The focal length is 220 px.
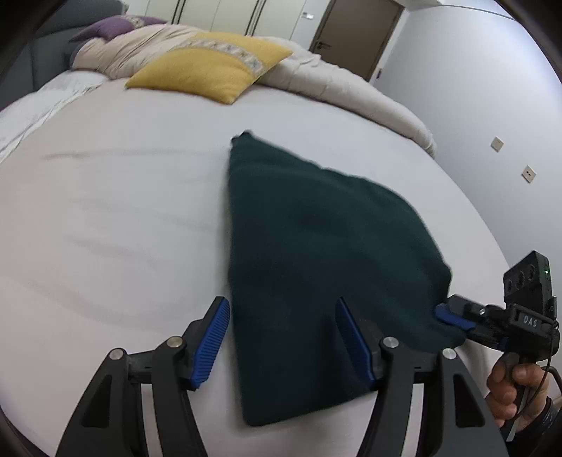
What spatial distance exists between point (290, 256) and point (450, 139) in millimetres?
1851

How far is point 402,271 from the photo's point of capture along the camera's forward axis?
19.0cm

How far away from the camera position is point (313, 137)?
42.6 centimetres

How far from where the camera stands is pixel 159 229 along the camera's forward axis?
0.576ft

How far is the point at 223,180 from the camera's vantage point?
244 millimetres

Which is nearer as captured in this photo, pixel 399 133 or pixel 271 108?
pixel 271 108

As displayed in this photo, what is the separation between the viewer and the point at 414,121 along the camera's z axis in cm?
75.0

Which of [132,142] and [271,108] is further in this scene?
[271,108]

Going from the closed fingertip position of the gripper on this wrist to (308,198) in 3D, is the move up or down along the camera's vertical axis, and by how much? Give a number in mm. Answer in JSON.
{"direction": "up", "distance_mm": 77}

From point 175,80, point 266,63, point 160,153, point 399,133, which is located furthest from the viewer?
point 399,133

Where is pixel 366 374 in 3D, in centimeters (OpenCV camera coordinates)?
(3.2, 5.0, 6.5)

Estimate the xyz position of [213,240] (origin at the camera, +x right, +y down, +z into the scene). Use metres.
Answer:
(-0.061, -0.001, 0.187)

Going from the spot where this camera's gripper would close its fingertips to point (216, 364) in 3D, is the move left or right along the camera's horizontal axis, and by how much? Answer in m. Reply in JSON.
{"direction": "left", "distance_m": 0.044}

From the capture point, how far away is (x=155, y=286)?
0.470 feet

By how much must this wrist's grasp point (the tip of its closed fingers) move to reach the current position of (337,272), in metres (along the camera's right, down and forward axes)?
(0.047, -0.009, 0.042)

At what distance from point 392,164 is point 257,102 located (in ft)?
1.32

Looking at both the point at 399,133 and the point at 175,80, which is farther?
the point at 399,133

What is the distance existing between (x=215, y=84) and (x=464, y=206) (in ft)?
2.69

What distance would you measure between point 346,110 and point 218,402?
97.4 centimetres

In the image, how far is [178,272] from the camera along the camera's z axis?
0.16 metres

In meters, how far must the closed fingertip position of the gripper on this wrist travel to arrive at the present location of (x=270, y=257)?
0.04

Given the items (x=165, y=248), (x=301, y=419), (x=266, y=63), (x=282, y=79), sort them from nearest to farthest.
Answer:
(x=301, y=419) < (x=165, y=248) < (x=266, y=63) < (x=282, y=79)

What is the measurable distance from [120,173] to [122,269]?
14.6 centimetres

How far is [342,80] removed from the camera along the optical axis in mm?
663

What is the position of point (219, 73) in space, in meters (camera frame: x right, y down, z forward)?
(-0.164, -0.445, 0.423)

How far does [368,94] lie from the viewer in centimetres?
68.9

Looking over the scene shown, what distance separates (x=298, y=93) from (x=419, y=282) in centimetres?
83.7
